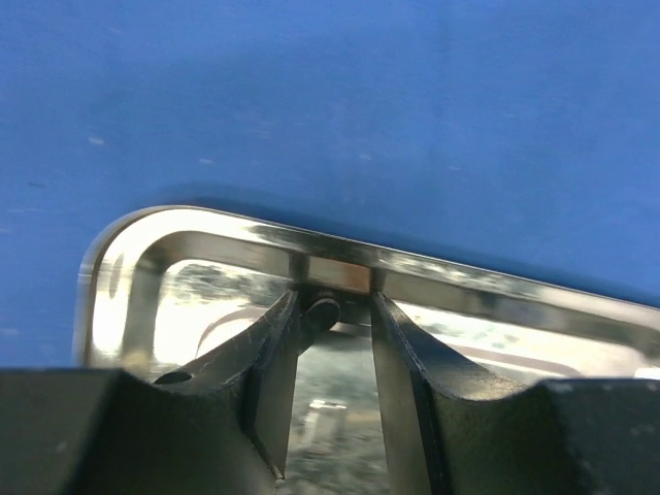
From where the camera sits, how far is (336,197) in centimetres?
13.9

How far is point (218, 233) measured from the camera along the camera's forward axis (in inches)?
5.42

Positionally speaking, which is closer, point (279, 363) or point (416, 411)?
point (416, 411)

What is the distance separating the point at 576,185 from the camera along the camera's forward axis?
144mm

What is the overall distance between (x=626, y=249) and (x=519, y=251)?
43 mm

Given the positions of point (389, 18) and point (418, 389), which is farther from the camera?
point (389, 18)

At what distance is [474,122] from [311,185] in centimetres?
5.8

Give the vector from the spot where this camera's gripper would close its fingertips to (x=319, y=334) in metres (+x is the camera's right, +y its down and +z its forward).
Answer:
(-0.006, 0.012, 0.001)

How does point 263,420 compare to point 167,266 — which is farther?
point 167,266

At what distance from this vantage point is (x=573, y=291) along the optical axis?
0.15 meters

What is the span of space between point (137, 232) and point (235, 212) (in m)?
0.03

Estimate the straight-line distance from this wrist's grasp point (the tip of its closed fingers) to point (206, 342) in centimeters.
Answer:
5.0

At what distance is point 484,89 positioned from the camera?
13.2 cm

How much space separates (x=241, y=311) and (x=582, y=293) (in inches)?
5.10

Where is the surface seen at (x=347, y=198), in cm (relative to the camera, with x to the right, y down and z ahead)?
(0.3, -1.9, 13.9)

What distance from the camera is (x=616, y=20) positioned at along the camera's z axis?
129 millimetres

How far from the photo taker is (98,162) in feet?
0.43

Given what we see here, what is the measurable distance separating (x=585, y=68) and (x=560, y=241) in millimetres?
59

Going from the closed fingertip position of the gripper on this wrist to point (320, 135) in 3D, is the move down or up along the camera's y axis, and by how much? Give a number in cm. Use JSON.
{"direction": "up", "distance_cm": 5.7}

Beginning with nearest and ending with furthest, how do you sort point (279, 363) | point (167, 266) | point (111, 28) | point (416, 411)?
point (416, 411) < point (279, 363) < point (111, 28) < point (167, 266)

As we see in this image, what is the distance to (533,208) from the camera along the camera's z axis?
0.14 m

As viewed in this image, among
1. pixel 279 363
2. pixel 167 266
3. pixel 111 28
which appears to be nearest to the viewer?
pixel 279 363

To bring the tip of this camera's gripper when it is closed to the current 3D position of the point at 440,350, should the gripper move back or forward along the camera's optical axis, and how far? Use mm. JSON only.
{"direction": "back", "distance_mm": 58}

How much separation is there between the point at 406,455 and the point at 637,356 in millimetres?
144

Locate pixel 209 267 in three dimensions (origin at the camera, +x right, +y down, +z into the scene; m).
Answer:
(-0.045, 0.005, 0.141)

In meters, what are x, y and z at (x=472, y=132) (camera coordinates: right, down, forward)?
(0.045, -0.041, 0.136)

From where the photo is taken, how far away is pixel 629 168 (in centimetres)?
14.4
